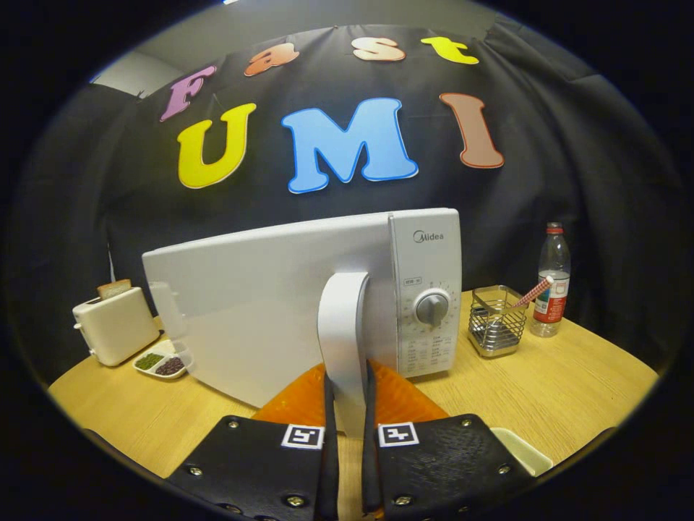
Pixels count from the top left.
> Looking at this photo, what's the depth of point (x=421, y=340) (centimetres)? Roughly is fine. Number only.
25
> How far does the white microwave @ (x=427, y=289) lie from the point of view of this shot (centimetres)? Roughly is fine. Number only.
23
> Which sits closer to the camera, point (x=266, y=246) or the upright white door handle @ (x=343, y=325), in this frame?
upright white door handle @ (x=343, y=325)
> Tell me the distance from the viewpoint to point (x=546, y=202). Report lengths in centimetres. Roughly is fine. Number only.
47
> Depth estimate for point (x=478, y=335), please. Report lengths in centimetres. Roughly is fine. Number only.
32
